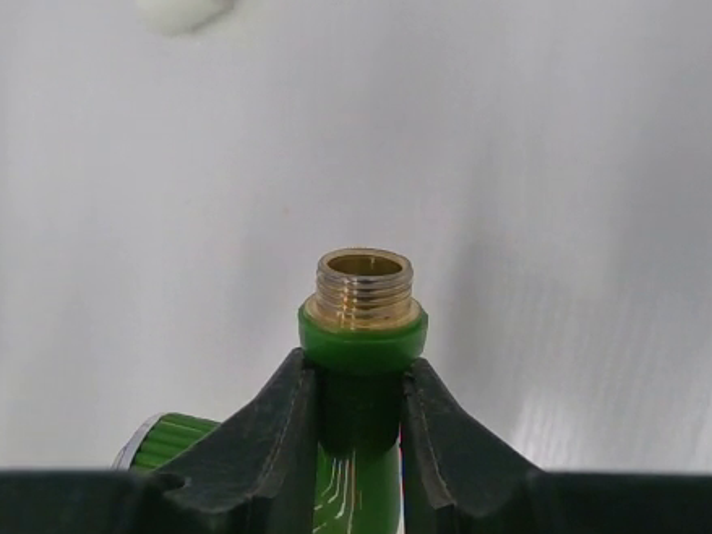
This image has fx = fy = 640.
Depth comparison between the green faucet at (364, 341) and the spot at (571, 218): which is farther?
Between the green faucet at (364, 341) and the spot at (571, 218), the more distant from the lens is the spot at (571, 218).
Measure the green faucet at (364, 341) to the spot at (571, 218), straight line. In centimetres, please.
As the crow flies, the green faucet at (364, 341) to the spot at (571, 218) is 14.4 cm.
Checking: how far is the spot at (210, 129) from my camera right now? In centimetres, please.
From where the picture was taken, the spot at (210, 129) is about 29.6 cm away.
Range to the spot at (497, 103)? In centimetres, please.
In this image, the depth of the spot at (497, 103) is roughly 24.9 cm.
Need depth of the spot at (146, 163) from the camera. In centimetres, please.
The spot at (146, 163) is at a depth of 30.9 cm.
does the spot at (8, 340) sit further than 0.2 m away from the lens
Yes
